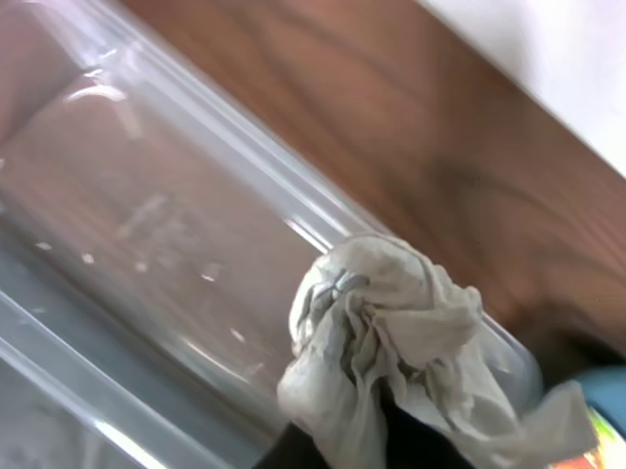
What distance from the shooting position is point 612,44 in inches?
9.42

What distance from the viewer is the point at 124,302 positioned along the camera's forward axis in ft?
0.881

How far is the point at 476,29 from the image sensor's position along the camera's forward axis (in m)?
0.307

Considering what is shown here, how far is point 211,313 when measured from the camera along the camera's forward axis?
0.889ft

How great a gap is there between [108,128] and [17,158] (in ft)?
0.180

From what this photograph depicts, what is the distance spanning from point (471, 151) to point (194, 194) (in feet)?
0.643

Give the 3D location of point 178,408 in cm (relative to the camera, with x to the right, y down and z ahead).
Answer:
(-8.0, 10.4, 26.1)

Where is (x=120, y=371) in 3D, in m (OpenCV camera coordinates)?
(-0.113, 0.081, 0.262)

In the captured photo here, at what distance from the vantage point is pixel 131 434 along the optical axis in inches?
10.14

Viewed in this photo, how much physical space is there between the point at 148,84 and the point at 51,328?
16.2cm

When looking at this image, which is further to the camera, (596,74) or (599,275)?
(599,275)

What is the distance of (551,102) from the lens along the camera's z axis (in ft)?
1.009

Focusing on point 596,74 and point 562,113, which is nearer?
point 596,74

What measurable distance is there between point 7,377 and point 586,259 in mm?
383

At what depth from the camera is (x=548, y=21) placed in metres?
0.259

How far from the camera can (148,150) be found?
0.929 ft

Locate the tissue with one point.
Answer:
[387, 344]
